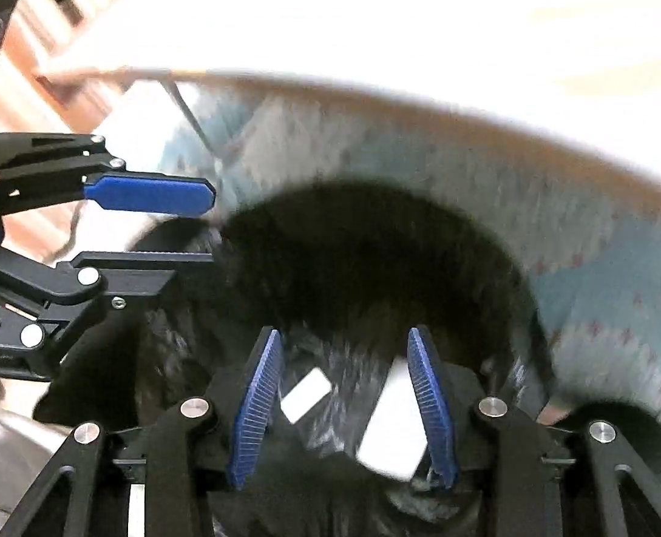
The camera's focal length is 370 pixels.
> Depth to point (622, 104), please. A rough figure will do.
The depth at point (622, 104) is 7 centimetres.
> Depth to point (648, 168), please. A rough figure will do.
The depth at point (648, 168) is 6 centimetres.
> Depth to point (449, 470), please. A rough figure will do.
The depth at point (449, 470) is 7 centimetres.
